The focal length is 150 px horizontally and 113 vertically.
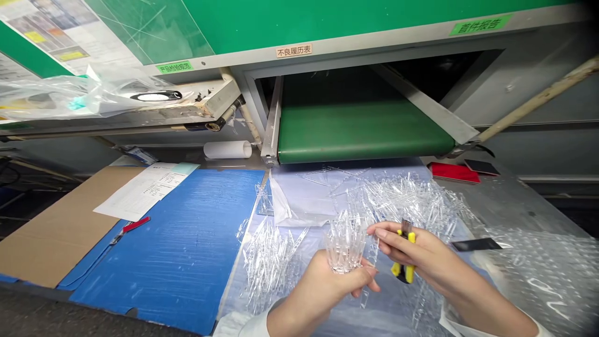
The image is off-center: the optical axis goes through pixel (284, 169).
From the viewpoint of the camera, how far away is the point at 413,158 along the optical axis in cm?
49.3

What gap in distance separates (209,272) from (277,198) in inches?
10.79

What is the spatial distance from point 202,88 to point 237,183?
378mm

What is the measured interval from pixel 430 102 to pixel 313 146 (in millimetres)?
361

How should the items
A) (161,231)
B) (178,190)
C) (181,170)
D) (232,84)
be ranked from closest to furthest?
(232,84)
(161,231)
(178,190)
(181,170)

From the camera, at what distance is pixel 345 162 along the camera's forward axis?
51.0cm

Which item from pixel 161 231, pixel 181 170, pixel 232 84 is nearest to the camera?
pixel 232 84

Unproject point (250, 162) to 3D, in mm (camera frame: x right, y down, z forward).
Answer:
(-135, -38, 585)

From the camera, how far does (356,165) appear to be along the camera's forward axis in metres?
0.496

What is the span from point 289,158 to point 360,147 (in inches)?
7.31

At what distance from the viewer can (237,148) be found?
1.814 ft

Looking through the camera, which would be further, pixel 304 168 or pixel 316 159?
pixel 304 168

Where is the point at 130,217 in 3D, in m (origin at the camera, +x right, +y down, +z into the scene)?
(-0.511, 0.209, 0.486)

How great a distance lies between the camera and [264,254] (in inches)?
13.17

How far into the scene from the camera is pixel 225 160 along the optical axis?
0.604m

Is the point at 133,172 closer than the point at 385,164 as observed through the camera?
No

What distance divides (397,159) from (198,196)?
2.272ft

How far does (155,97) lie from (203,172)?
13.25 inches

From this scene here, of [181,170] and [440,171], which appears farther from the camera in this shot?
[181,170]

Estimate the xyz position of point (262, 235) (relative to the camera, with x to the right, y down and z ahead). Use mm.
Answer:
(-56, 220, 374)

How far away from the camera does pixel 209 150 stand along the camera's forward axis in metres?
0.566

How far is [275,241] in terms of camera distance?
356 millimetres

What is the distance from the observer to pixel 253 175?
1.750 ft
